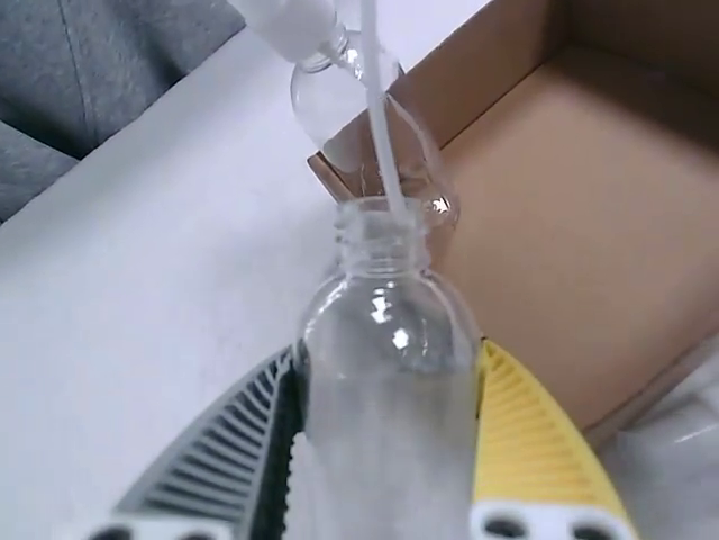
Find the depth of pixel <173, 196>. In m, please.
Roughly 0.333 metres.
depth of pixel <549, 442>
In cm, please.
It's 8.9 centimetres away.
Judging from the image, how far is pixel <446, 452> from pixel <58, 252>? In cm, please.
It's about 33.5 centimetres.
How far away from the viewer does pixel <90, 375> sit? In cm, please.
Looks like 28.0 centimetres.
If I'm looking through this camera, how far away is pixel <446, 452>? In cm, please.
The depth is 10.5 centimetres.
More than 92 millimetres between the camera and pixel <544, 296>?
yes
